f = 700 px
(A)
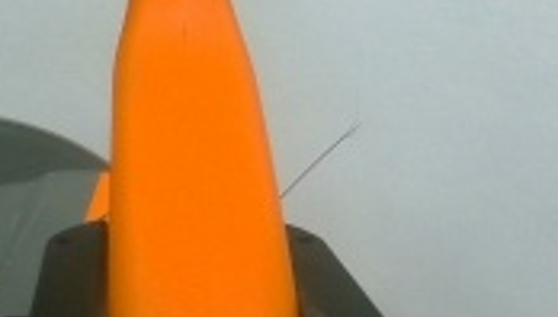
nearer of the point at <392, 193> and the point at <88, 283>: The point at <88, 283>
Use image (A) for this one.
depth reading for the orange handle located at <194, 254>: 8.7 cm
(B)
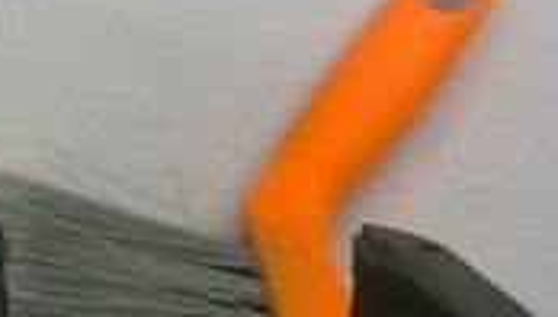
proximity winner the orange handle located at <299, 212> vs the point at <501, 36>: The orange handle located at <299, 212>
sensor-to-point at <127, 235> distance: 16.3 cm
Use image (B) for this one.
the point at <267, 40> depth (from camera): 20.6 cm
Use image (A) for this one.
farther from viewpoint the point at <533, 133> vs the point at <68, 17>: The point at <68, 17>
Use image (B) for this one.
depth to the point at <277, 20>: 21.1 cm
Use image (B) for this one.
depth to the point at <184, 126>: 18.6 cm
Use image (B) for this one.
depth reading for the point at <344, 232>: 17.3 cm
